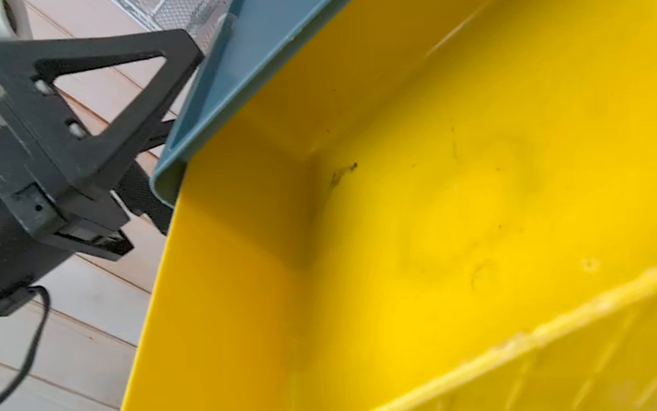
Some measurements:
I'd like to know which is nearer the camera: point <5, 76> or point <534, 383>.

point <534, 383>

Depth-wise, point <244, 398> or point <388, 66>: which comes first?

point <244, 398>

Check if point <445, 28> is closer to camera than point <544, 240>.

no

